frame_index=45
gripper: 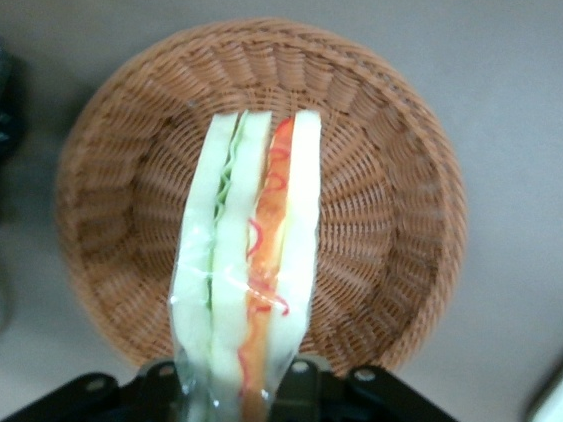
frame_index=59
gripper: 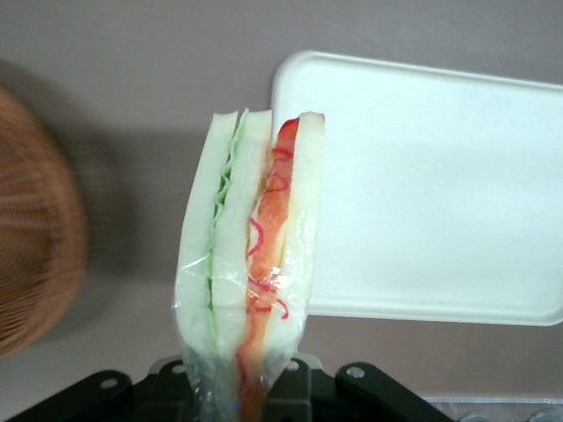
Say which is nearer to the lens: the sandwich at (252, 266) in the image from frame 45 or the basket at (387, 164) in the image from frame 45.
The sandwich

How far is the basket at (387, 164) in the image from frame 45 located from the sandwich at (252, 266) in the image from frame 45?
21.4 centimetres

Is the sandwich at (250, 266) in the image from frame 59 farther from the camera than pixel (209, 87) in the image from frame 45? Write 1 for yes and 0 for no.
0

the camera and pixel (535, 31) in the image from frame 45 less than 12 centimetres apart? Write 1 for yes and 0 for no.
0

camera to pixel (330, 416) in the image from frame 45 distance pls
10.6 centimetres

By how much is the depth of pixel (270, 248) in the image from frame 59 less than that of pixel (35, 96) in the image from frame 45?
19.1 centimetres

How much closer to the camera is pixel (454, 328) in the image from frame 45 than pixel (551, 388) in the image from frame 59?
14.3 centimetres

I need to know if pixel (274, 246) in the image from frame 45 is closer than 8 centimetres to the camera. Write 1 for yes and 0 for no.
0

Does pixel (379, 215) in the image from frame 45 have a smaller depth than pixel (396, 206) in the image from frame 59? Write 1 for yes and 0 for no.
1

